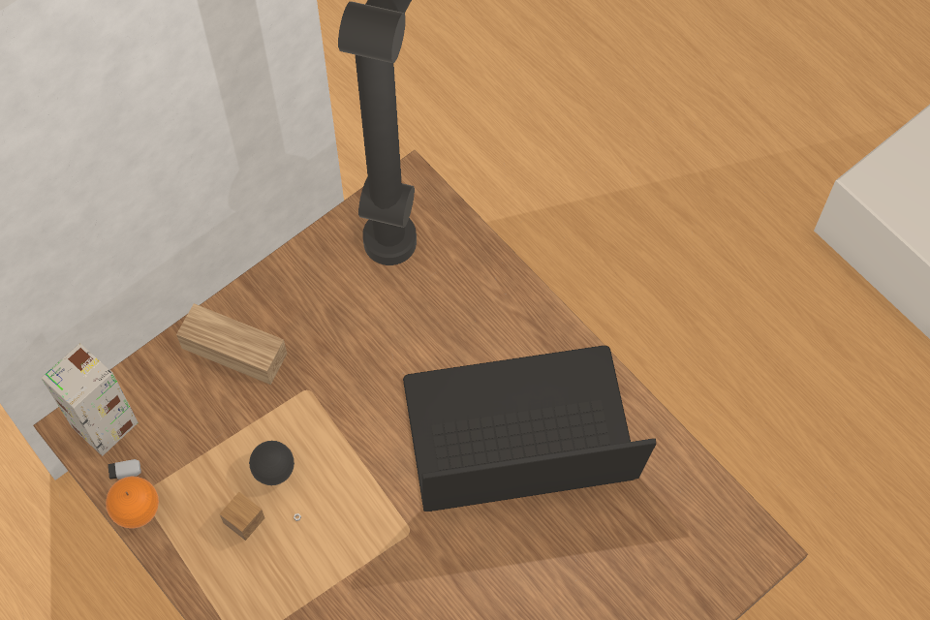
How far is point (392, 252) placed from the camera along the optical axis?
97.85 inches

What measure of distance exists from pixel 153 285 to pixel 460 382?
0.761 meters

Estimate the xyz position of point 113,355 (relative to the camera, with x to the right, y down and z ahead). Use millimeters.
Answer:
(-669, 86, 2988)

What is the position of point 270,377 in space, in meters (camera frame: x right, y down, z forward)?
(-0.299, 0.103, 2.409)

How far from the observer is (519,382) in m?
2.416

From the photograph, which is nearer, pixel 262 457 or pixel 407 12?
pixel 262 457

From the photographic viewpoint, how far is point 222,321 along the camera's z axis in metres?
2.413

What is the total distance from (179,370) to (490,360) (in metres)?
0.484

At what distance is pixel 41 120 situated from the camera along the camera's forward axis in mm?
2304

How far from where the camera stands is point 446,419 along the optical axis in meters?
2.389

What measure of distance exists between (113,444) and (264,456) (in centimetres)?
25.0

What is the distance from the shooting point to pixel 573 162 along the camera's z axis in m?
3.535

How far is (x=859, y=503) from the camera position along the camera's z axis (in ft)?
10.478

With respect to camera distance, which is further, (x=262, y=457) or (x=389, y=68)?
(x=262, y=457)

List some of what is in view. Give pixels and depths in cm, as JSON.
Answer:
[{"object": "ball", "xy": [271, 462], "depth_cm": 230.2}, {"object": "block", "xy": [232, 344], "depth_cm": 239.7}]

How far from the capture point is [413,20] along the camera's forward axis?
369.9cm

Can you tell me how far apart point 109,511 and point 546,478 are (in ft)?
2.091

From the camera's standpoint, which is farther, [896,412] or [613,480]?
[896,412]
